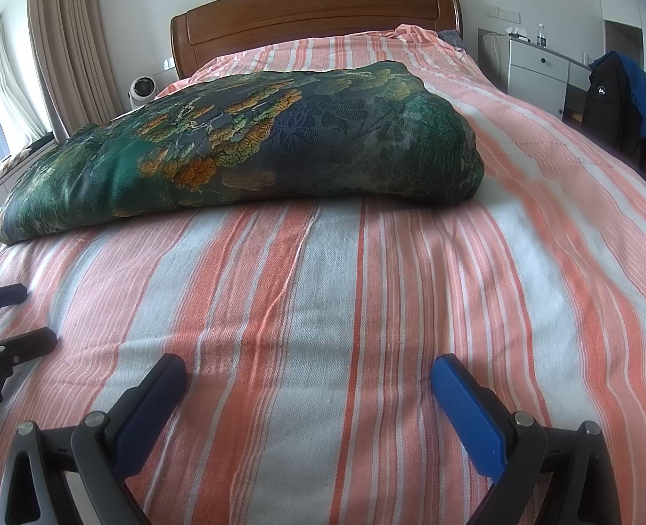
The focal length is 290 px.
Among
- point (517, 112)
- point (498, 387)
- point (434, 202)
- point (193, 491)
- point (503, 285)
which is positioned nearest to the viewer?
point (193, 491)

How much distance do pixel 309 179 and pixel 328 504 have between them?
0.472 feet

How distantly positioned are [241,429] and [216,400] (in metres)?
0.014

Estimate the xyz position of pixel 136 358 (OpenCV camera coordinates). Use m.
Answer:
(-0.080, 0.041, 0.101)

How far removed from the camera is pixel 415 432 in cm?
8.1

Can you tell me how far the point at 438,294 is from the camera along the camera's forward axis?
0.117 meters

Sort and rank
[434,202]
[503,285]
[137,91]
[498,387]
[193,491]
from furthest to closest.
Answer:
[137,91] → [434,202] → [503,285] → [498,387] → [193,491]

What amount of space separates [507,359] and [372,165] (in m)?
0.111

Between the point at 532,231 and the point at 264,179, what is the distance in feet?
0.546

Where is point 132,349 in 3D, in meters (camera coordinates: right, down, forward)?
(-0.084, 0.038, 0.103)

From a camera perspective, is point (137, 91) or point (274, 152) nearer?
point (274, 152)

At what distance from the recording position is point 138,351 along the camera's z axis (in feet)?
0.336

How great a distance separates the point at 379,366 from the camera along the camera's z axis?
3.81 inches

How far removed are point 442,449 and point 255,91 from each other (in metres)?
0.200

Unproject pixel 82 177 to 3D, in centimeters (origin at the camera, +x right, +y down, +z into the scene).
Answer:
(-18.3, -6.9, 15.9)

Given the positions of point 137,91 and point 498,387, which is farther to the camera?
point 137,91

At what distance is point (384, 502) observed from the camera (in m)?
0.064

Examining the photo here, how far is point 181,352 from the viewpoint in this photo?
0.325 feet

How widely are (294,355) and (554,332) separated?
0.118 meters

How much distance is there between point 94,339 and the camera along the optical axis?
11.0 centimetres

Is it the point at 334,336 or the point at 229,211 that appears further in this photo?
the point at 229,211

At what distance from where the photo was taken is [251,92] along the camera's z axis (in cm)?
15.2

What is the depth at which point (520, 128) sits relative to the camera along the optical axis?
0.308 m
